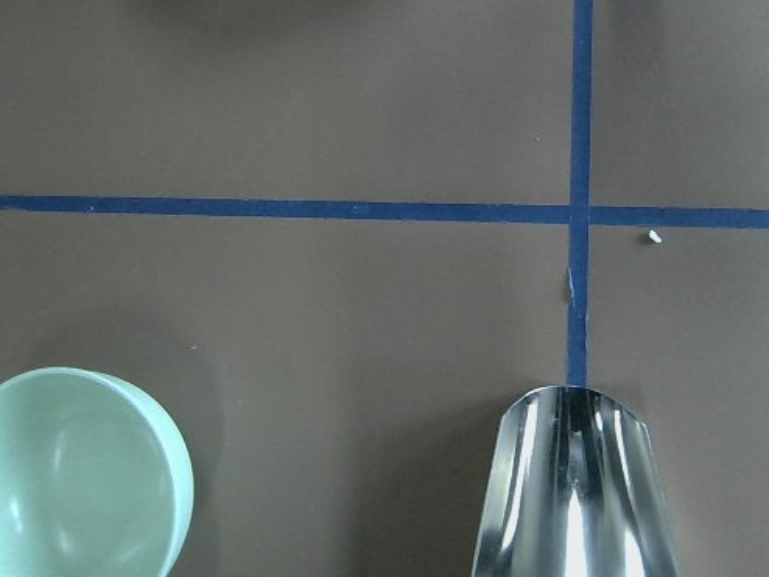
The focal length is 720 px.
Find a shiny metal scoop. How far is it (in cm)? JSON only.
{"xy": [576, 507], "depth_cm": 34.6}
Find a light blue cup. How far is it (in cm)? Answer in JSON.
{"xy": [67, 476], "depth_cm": 40.8}
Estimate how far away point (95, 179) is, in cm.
43.7
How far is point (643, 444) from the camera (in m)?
0.356
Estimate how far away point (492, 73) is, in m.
0.399
